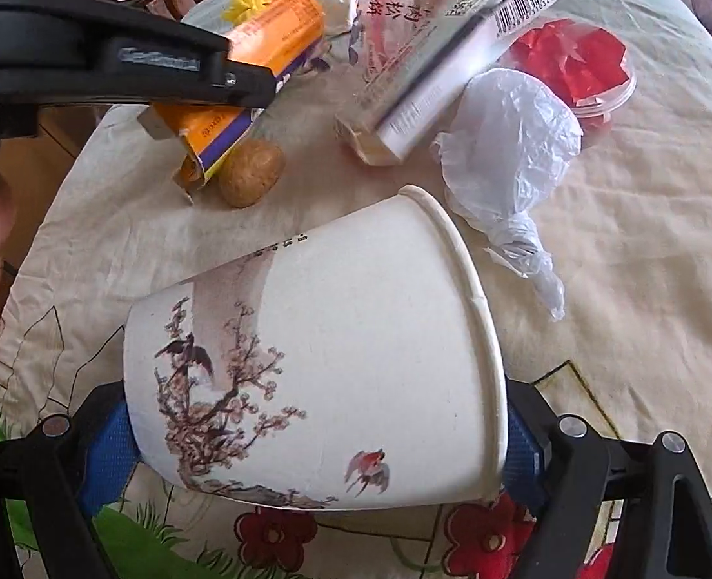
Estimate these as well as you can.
depth to point (x=242, y=375):
80 millimeters.
estimated depth of point (x=208, y=167):
154 millimeters.
est. distance point (x=471, y=317) to point (x=650, y=272):
78 millimeters.
distance from camera to point (x=246, y=55):
146 millimeters.
point (x=98, y=217) vs point (x=471, y=317) closest:
Point (x=471, y=317).
measured depth of point (x=650, y=272):
103 millimeters.
